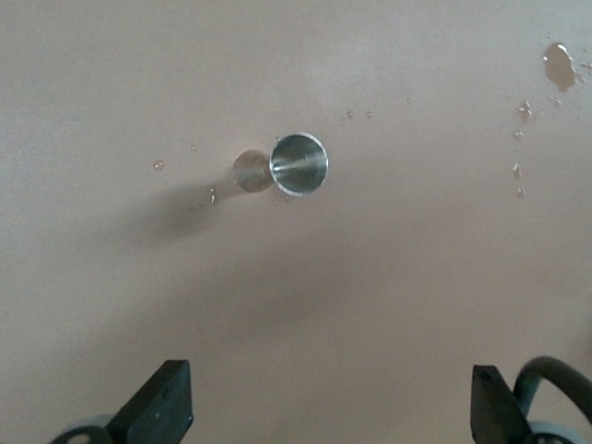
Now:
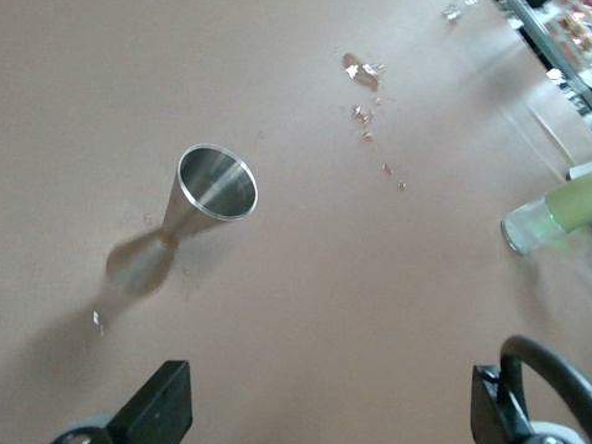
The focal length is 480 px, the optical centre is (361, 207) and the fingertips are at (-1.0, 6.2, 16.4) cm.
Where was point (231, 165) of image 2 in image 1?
[317, 153]
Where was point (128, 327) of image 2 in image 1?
[229, 207]
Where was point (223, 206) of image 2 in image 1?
[299, 178]
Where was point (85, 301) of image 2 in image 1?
[213, 178]
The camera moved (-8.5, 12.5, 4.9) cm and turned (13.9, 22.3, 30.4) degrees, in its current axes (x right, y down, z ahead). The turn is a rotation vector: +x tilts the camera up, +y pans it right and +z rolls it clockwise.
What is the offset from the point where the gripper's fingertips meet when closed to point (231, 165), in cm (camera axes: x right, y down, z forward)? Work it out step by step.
In image 1: (317, 153)
Lens distortion: small
Corrected for the turn = (317, 153) rotated by (-13.9, -22.3, -30.4) degrees = (126, 355)
Shift in y = 355 - 165 = 190 px
Pixels from centre = 355 - 207 = 148 px
Depth = (focal length * move down - pixels from centre * move ahead) / shift = (480 * 12.5 - 148 * 4.9) / 190 = (6000 - 725.2) / 190 = 5274.8 / 190 = 27.8 cm
Right of the camera = (x - centre x) * depth / focal length = (231 - 361) * 27.8 / 480 = -7.5 cm
Down from the camera = (y - centre y) * depth / focal length = (165 - 207) * 27.8 / 480 = -2.4 cm
Offset = (right, down, depth) - fingertips = (-7.5, -2.4, 27.8) - (-1.0, 6.2, 16.4) = (-6.5, -8.6, 11.4) cm
If I closed now, would that point be between the fingertips? no
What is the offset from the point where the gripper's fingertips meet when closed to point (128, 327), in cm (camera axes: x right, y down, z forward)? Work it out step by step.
In image 1: (229, 207)
Lens distortion: small
Corrected for the turn = (229, 207) rotated by (-13.9, -22.3, -30.4) degrees = (46, 479)
Shift in y = 479 - 327 = 152 px
Pixels from centre = 479 - 207 = 272 px
Depth = (focal length * move down - pixels from centre * move ahead) / shift = (480 * 12.5 - 272 * 4.9) / 152 = (6000 - 1332.8) / 152 = 4667.2 / 152 = 30.7 cm
Right of the camera = (x - centre x) * depth / focal length = (128 - 361) * 30.7 / 480 = -14.9 cm
Down from the camera = (y - centre y) * depth / focal length = (327 - 207) * 30.7 / 480 = 7.7 cm
Offset = (right, down, depth) - fingertips = (-14.9, 7.7, 30.7) - (-1.0, 6.2, 16.4) = (-13.9, 1.5, 14.3) cm
If I closed now, would that point be between the fingertips? no
